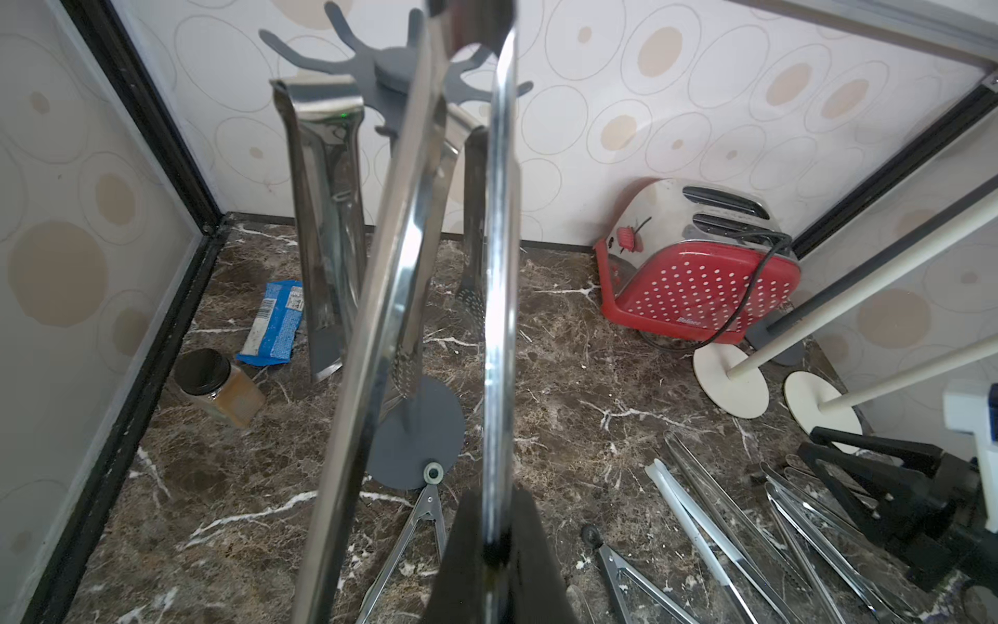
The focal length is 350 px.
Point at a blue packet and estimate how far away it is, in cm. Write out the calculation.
Pixel: (268, 345)
Opposite edges: (256, 315), (295, 332)
Size in pixels = sqrt((295 - 256)^2 + (332 - 315)^2) = 43 px
Real size ≈ 5.6 cm
Distance from the camera = focal length * real size / size in pixels = 350 * 5.6 / 43 = 45.6 cm
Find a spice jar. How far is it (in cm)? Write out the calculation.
Pixel: (213, 382)
Opposite edges: (179, 357), (254, 414)
Size in pixels = sqrt((254 - 179)^2 + (414 - 357)^2) = 94 px
Real size ≈ 9.9 cm
Distance from the camera = focal length * real size / size in pixels = 350 * 9.9 / 94 = 36.9 cm
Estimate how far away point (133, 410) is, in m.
0.438
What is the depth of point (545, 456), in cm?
47.5
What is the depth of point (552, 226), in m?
0.713
